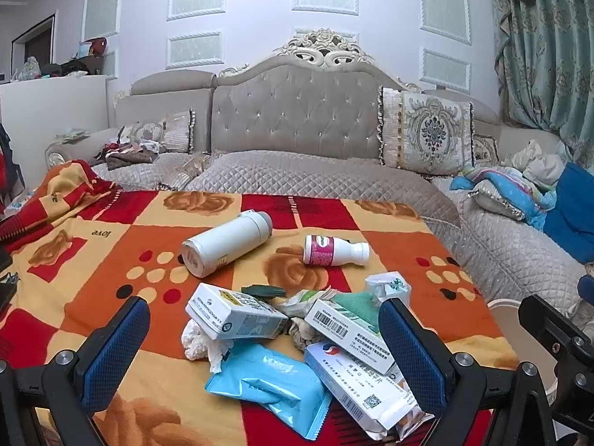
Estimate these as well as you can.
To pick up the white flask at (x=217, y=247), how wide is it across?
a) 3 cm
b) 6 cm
b
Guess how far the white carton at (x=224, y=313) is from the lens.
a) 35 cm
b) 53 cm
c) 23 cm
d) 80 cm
c
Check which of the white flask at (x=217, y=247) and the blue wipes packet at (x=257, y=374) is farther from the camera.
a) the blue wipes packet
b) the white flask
b
